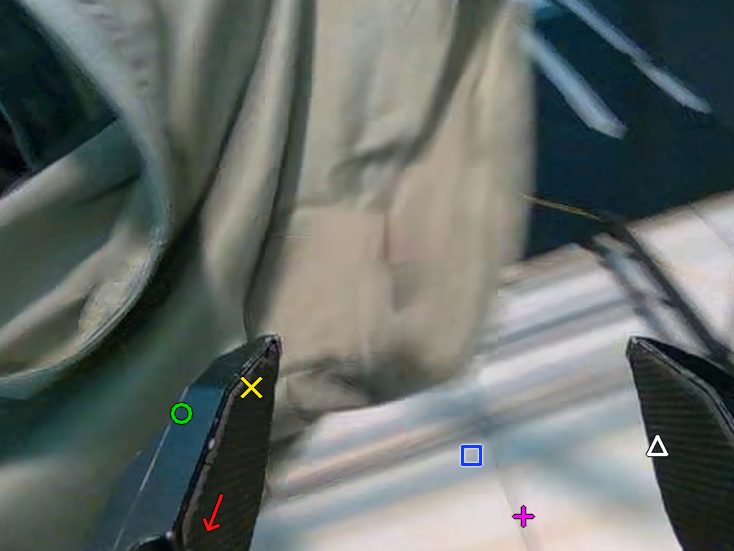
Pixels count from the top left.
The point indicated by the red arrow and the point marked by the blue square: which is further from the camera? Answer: the point marked by the blue square
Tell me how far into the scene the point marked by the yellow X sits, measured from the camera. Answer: 95 mm
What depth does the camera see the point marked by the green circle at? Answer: 85 mm
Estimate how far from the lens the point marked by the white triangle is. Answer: 100 mm
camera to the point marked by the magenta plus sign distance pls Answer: 767 mm
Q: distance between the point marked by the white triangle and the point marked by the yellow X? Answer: 70 mm
